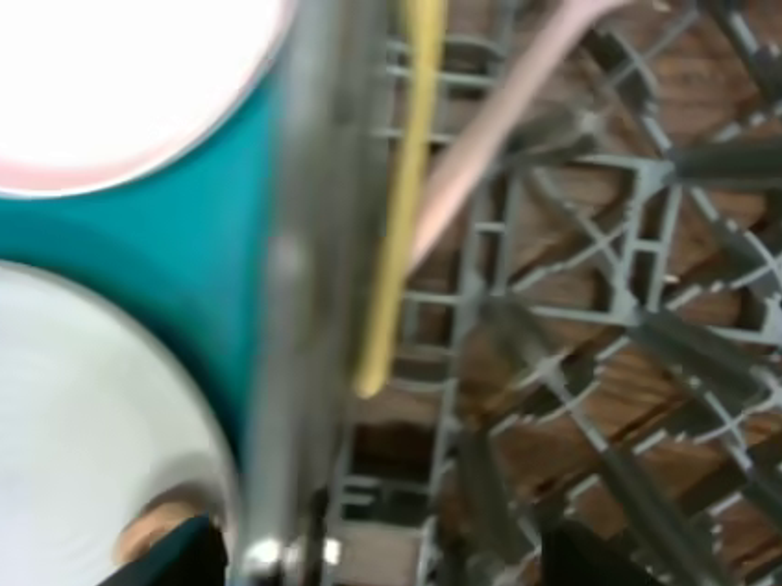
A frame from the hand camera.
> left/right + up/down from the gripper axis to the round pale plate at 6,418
Left: 15 cm, down: 6 cm.
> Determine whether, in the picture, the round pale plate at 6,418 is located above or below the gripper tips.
Above.
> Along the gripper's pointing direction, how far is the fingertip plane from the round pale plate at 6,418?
13 cm.
